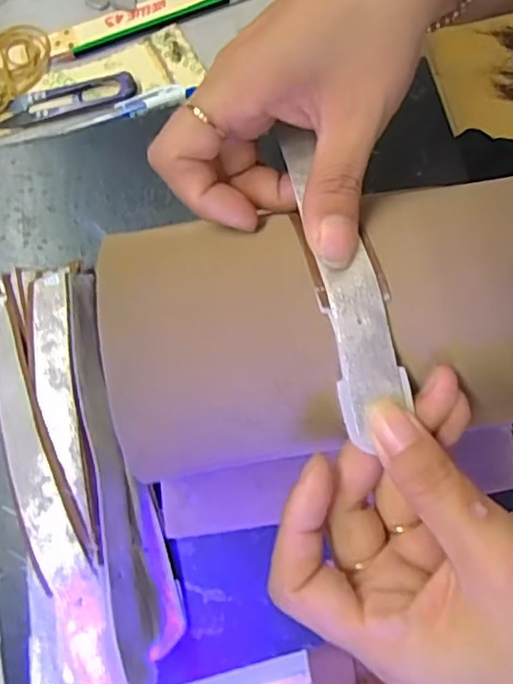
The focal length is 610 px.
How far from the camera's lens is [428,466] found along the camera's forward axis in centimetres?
20.0

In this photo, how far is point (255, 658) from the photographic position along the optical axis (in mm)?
320

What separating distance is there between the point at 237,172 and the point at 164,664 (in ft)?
0.780

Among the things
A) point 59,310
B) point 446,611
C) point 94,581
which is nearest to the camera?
point 446,611

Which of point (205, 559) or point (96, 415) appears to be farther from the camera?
point (205, 559)

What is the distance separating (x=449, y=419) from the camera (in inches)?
8.56

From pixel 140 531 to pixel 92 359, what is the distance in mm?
87

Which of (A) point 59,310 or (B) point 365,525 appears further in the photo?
(A) point 59,310

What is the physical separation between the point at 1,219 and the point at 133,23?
0.176 m

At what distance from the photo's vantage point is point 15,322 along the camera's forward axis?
32.4 centimetres

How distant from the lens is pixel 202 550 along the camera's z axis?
0.326 m

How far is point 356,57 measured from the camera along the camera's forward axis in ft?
0.645

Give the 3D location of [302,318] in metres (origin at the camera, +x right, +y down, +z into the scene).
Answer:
(0.017, -0.009, 0.216)

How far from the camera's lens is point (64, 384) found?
1.007 feet

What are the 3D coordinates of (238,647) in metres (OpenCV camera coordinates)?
(-0.008, 0.148, 0.320)

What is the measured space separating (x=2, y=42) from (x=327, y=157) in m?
0.319

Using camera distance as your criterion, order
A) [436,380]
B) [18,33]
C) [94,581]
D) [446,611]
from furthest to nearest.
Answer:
1. [18,33]
2. [94,581]
3. [436,380]
4. [446,611]

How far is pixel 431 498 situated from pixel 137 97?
0.323 meters

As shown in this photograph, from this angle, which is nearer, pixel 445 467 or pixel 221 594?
pixel 445 467

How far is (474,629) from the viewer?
0.601ft

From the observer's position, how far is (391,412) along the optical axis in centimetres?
21.0

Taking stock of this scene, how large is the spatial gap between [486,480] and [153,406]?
0.190m

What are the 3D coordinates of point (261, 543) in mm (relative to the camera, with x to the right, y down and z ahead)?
(3, 101, 326)
